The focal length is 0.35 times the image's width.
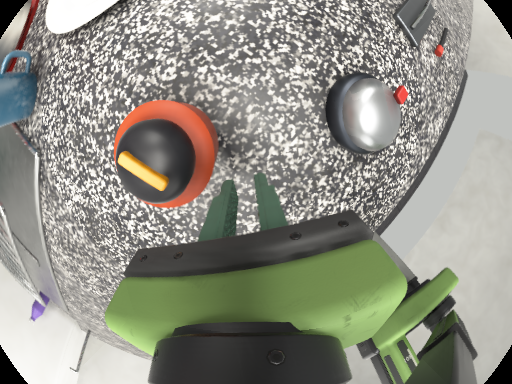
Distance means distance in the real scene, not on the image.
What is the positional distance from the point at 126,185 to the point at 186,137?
0.064 meters

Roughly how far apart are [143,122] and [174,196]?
0.213 ft

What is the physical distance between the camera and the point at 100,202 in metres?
0.202

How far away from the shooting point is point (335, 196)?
0.825 feet

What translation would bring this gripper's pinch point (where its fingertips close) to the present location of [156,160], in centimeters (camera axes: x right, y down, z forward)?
(-6.1, -1.7, -7.2)

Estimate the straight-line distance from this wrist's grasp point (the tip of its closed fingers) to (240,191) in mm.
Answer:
43

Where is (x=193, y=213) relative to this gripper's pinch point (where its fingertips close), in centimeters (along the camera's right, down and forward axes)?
(-7.4, 3.4, 4.6)

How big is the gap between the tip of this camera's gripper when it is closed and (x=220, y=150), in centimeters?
5.5

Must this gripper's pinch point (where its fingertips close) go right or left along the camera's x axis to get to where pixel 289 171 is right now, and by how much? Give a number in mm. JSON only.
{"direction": "right", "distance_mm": 53}

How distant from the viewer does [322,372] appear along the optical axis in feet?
0.073

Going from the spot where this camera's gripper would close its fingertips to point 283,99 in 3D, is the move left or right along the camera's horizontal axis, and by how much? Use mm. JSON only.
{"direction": "right", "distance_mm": 42}

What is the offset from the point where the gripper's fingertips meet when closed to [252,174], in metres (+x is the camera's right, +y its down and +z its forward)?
(0.006, -0.016, 0.034)

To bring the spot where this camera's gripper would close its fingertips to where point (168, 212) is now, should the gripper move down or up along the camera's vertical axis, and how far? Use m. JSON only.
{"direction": "down", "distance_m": 0.033}

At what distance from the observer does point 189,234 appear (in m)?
0.245

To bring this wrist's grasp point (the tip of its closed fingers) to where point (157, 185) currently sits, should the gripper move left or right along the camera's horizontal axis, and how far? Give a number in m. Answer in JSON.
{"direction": "left", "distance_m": 0.060}

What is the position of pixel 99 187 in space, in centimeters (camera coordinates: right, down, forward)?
(-22.9, -0.7, 19.3)

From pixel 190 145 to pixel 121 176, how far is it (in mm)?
63

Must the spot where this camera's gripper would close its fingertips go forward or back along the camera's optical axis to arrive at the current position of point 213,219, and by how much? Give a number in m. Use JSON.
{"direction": "back", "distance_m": 0.072}

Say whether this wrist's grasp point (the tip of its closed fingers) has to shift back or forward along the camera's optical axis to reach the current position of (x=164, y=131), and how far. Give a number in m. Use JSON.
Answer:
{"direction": "back", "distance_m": 0.073}

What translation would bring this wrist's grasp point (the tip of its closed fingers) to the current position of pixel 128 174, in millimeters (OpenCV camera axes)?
(-88, -8, -71)
